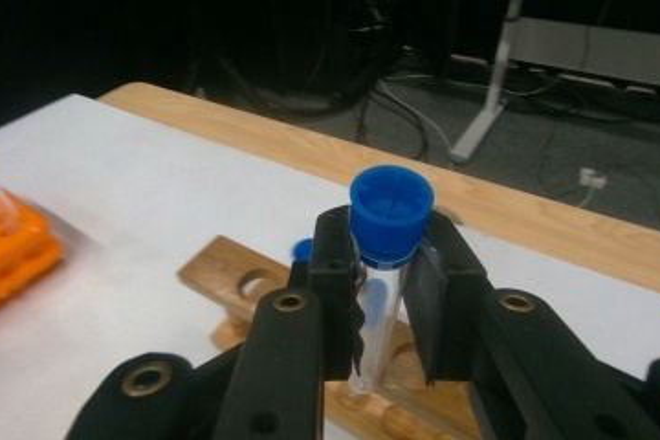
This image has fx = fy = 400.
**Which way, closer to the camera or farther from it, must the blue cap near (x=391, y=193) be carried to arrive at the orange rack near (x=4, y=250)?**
farther

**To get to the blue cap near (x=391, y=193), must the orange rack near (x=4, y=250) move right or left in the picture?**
right

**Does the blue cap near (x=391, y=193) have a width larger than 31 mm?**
no

